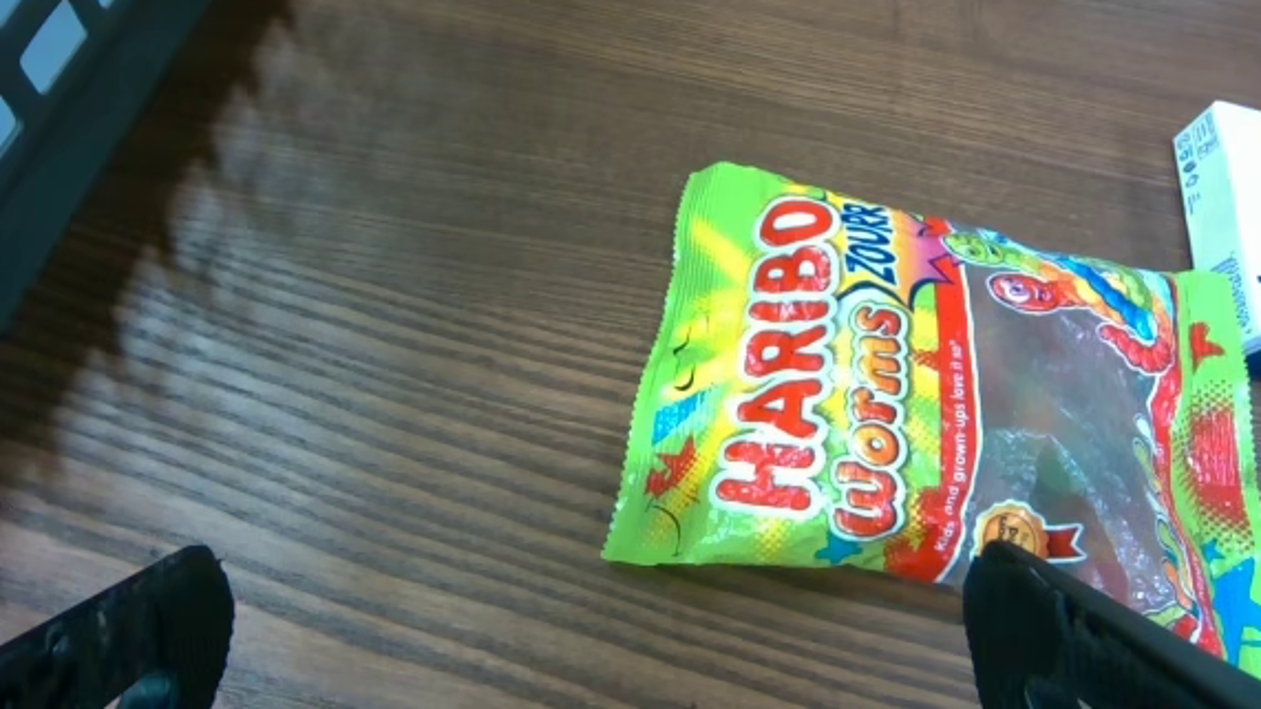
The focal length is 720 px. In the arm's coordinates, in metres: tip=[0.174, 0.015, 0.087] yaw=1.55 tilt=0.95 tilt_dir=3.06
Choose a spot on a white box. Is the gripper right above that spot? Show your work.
White box: at (1242, 149)
Going straight down, the gripper lands at: (565, 645)
Error right in the picture ≈ 0.240 m
Error up in the picture ≈ 0.166 m
Picture right, in the arm's axes = (cos(yaw), sin(yaw)) = (cos(1.55), sin(1.55)) = (0.021, 1.000)
Picture up, in the arm's axes = (-sin(yaw), cos(yaw)) = (-1.000, 0.021)
Move = error right · picture right + error up · picture up = 0.240 · (0.021, 1.000) + 0.166 · (-1.000, 0.021) = (-0.161, 0.243) m
Target = tip + move = (0.174, 0.015) + (-0.161, 0.243) = (0.013, 0.258) m
Distance to move = √((-0.161)² + 0.243²) = 0.291 m
Lined up (within 0.02 m)? 0.291 ≥ 0.02, so no
